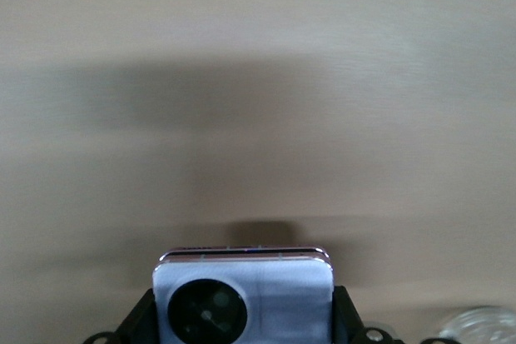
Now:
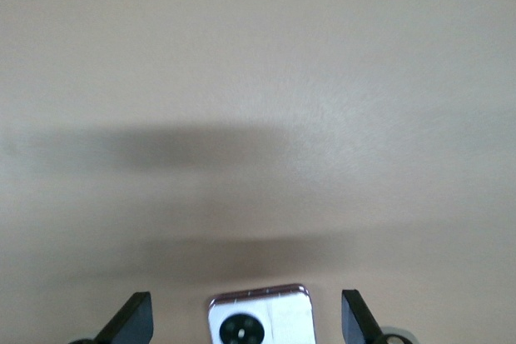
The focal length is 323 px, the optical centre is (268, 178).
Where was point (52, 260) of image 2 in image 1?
[18, 182]
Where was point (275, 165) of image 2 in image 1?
[338, 24]
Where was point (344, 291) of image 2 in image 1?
on the gripper
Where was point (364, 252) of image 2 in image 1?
[471, 164]
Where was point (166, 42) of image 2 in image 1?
out of view
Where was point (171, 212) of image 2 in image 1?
[179, 107]
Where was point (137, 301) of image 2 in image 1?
on the gripper
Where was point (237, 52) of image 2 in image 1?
out of view
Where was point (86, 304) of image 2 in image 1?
[72, 241]
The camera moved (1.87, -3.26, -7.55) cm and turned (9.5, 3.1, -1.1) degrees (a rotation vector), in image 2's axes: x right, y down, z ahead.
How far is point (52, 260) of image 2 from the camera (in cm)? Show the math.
In image 1: (18, 182)
Lens distortion: small
With the camera's turn undone = (18, 182) rotated by (-9.5, -3.1, 1.1) degrees = (-16, 232)
Parallax in x = -16 - 52 = -68 px
Pixels from centre = -16 - 268 = -284 px
Depth = (focal length * move right - pixels from centre * move ahead) / parallax = (323 * 1.87 - (-284) * (-7.55)) / (-68) = (604.01 - 2144.2) / (-68) = -1540.19 / (-68) = 22.6 cm
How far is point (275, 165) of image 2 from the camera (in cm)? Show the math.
In image 1: (338, 24)
Lens distortion: small
With the camera's turn undone = (338, 24) rotated by (-9.5, -3.1, 1.1) degrees = (318, 88)
Parallax in y = 88 - 165 = -77 px
Pixels from centre = 88 - 178 = -90 px
Depth = (focal length * move down - pixels from centre * move ahead) / parallax = (323 * (-3.26) - (-90) * (-7.55)) / (-77) = (-1052.98 - 679.5) / (-77) = -1732.48 / (-77) = 22.5 cm
